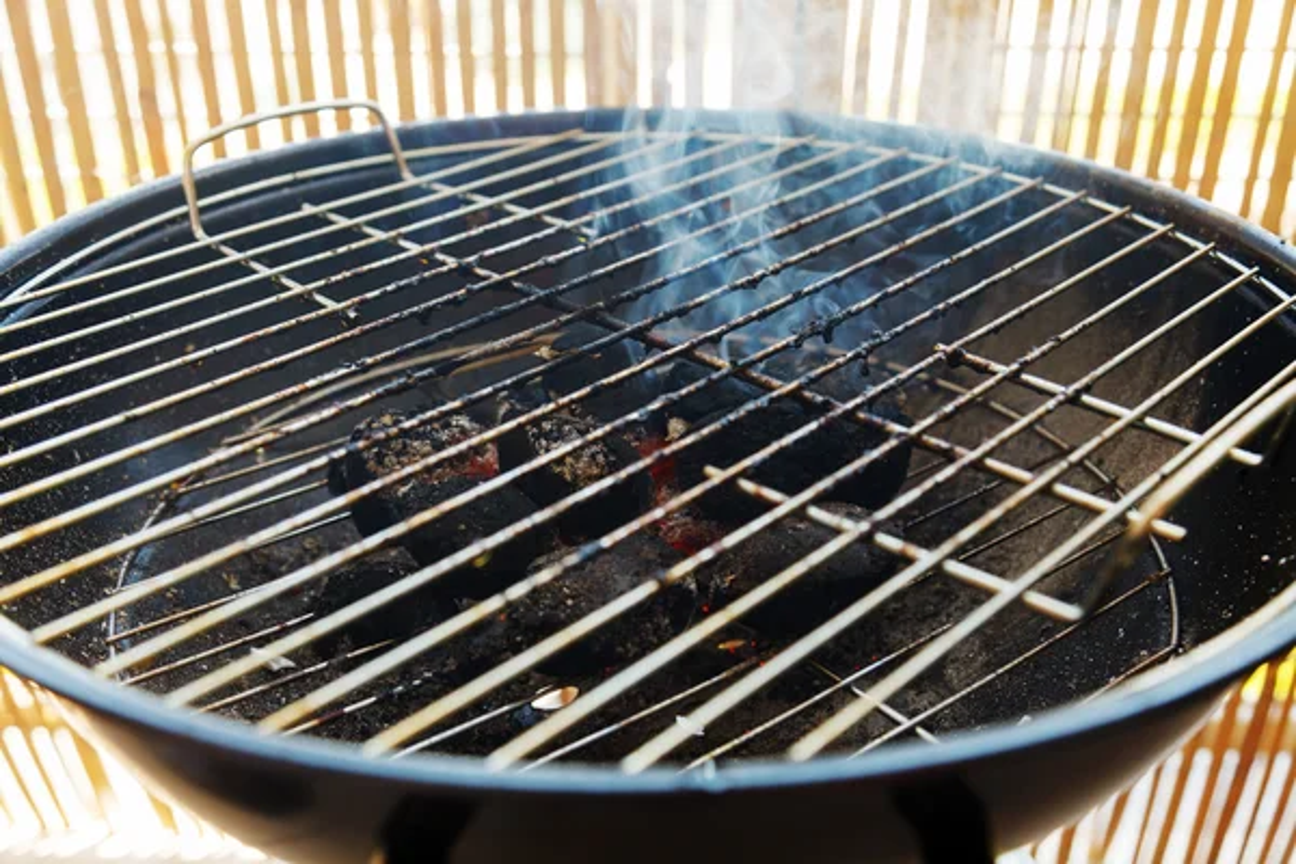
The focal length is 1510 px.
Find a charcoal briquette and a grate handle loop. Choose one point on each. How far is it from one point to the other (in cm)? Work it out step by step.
Charcoal briquette: pixel (791, 461), depth ≈ 53.9 cm
Grate handle loop: pixel (275, 117), depth ≈ 56.5 cm
Offset across the image ≈ 23.0 cm
Depth offset = 56.5 - 53.9 = 2.6 cm
Distance = sqrt(offset across the image^2 + depth offset^2) = sqrt(23.0^2 + 2.6^2) = 23.1 cm
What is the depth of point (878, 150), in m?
0.648
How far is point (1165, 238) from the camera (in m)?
0.559
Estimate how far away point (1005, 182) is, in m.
0.614
